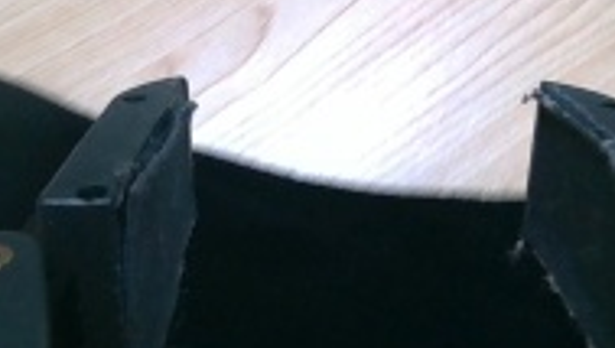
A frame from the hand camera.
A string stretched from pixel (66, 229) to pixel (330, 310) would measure 0.103m.
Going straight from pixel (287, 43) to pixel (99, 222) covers 0.138m.
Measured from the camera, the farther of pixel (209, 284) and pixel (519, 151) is pixel (519, 151).
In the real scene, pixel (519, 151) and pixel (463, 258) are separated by 0.037m, point to point.
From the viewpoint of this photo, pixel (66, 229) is 0.071m away.
